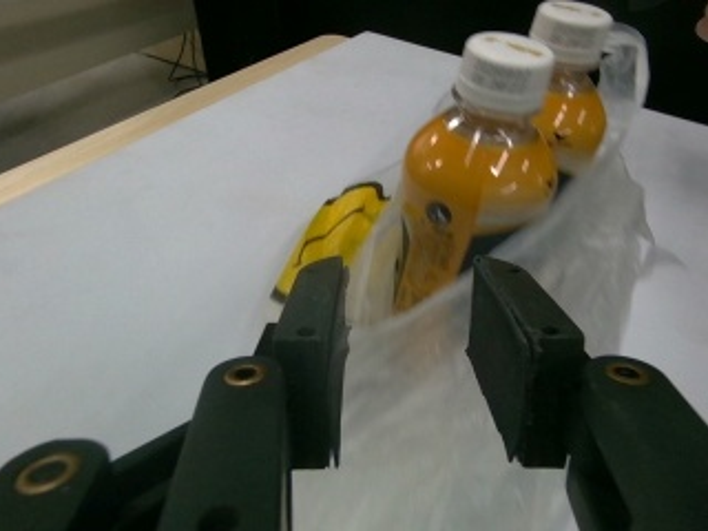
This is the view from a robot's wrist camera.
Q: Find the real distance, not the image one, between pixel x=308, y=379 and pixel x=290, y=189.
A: Around 31.3 cm, point to point.
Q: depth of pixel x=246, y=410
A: 6.2 cm, roughly.
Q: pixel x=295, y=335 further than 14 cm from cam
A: no
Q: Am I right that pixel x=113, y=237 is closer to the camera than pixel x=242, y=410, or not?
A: no
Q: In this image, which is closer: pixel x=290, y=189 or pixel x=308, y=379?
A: Pixel x=308, y=379 is in front.
